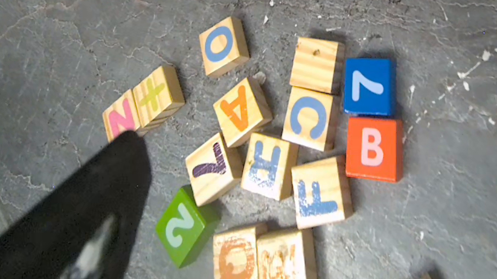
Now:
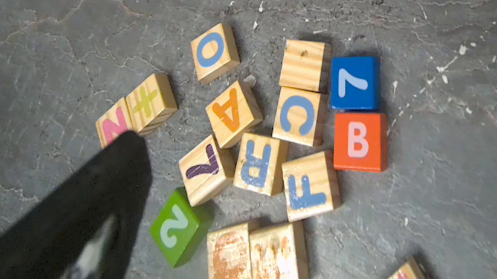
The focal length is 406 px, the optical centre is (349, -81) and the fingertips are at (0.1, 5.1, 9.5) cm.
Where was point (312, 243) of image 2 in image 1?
[322, 251]
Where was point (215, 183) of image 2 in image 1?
[222, 183]
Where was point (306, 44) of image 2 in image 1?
[318, 42]
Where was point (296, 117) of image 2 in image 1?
[307, 119]
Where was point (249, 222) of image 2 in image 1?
[256, 226]
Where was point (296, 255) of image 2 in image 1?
[305, 263]
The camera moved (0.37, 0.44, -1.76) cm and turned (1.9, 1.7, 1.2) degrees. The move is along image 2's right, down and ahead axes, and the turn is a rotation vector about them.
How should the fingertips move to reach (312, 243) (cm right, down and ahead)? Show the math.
In image 1: (322, 251)
Lens distortion: small
Without the rotation = (322, 251) rotated by (-1.9, -1.7, -1.2) degrees = (316, 276)
Shift in y = 276 − 243 = 33 px
Pixels from centre = 276 − (-81) = 357 px
Depth = (focal length × move down − pixels from centre × move ahead) ÷ shift = (406 × 0.44 − 357 × (-1.76)) ÷ 33 = (178.64 − (-628.32)) ÷ 33 = 806.96 ÷ 33 = 24.5 cm
Right of the camera ≈ -2.2 cm
Down from the camera ≈ 18.3 cm
From the fingertips = (right, down, depth) − fingertips = (-2.2, 18.3, 24.5) − (0.1, 5.1, 9.5) = (-2.3, 13.2, 15.0) cm
Between the fingers? no
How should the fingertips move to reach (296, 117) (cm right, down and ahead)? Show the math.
In image 1: (307, 119)
Lens distortion: small
Without the rotation = (307, 119) rotated by (-1.9, -1.7, -1.2) degrees = (298, 138)
Shift in y = 138 − 117 = 21 px
Pixels from centre = 138 − (-81) = 219 px
Depth = (focal length × move down − pixels from centre × move ahead) ÷ shift = (406 × 0.44 − 219 × (-1.76)) ÷ 21 = (178.64 − (-385.44)) ÷ 21 = 564.08 ÷ 21 = 26.9 cm
Right of the camera ≈ -3.5 cm
Down from the camera ≈ 12.3 cm
From the fingertips = (right, down, depth) − fingertips = (-3.5, 12.3, 26.9) − (0.1, 5.1, 9.5) = (-3.6, 7.2, 17.4) cm
Between the fingers? no
